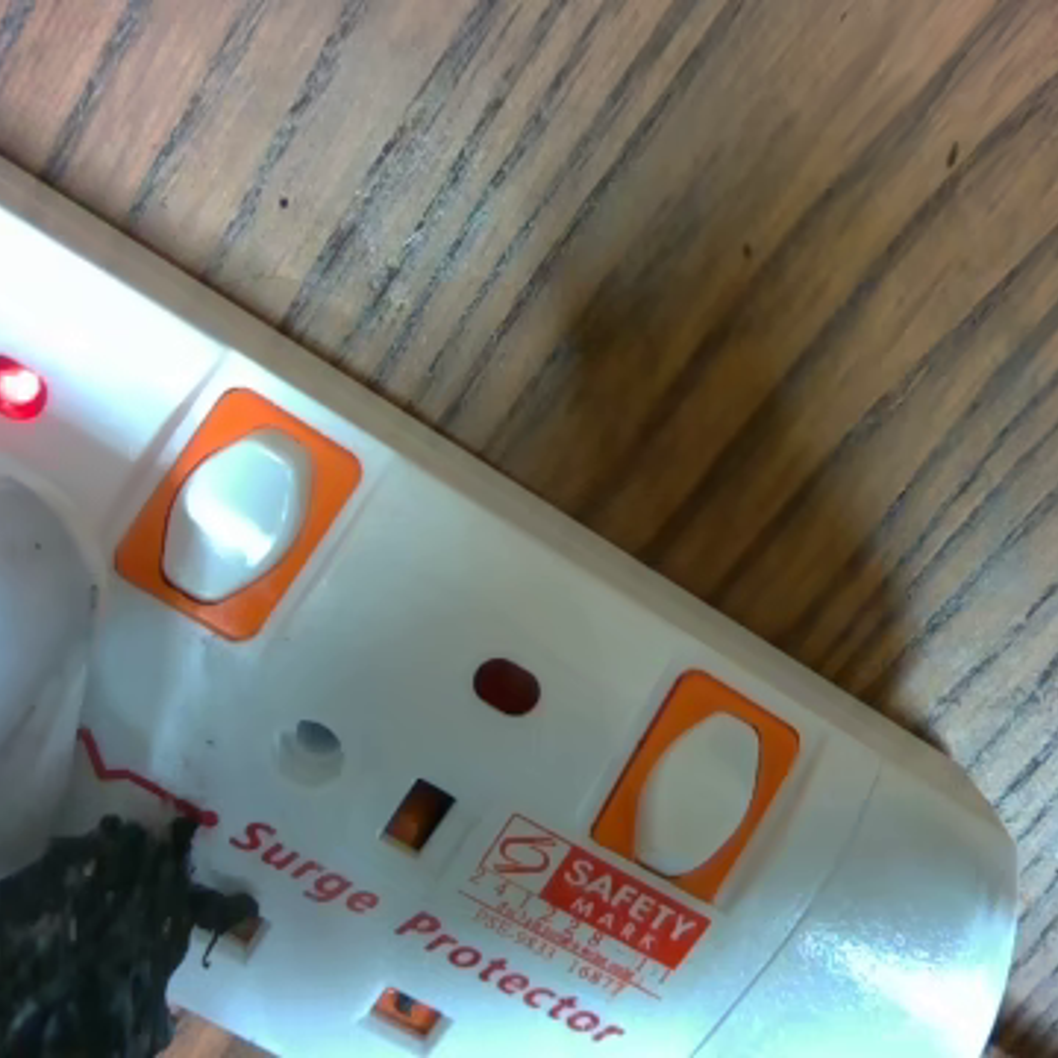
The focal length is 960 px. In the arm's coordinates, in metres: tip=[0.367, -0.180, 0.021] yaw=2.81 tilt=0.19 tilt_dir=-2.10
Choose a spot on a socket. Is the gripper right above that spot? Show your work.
Socket: pixel (445, 739)
Where the gripper would land: (634, 836)
Offset right in the picture ≈ -0.020 m
Offset up in the picture ≈ 0.011 m
Picture right, in the arm's axes = (cos(yaw), sin(yaw)) = (cos(2.81), sin(2.81)) = (-0.946, 0.326)
Picture up, in the arm's axes = (-sin(yaw), cos(yaw)) = (-0.326, -0.946)
Move = offset right × picture right + offset up × picture up = -0.020 × (-0.946, 0.326) + 0.011 × (-0.326, -0.946) = (0.015, -0.017) m
Target = tip + move = (0.367, -0.180) + (0.015, -0.017) = (0.382, -0.197) m
Length of the move = √(0.015² + (-0.017)²) = 0.023 m
Lined up (within 0.02 m)? 0.023 ≥ 0.02, so no
